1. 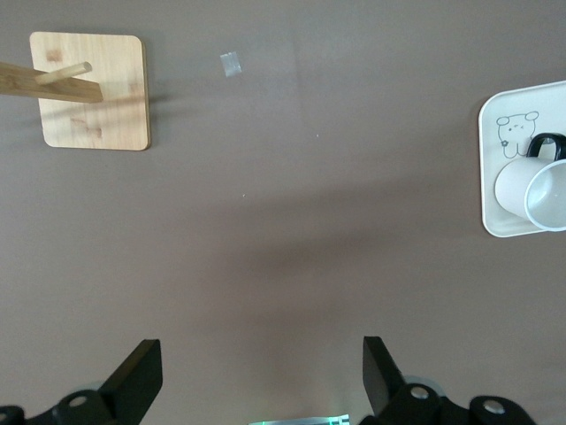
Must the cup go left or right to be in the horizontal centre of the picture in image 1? left
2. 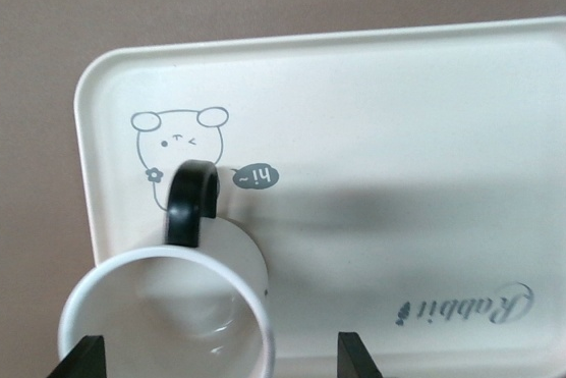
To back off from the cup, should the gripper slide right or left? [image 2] right
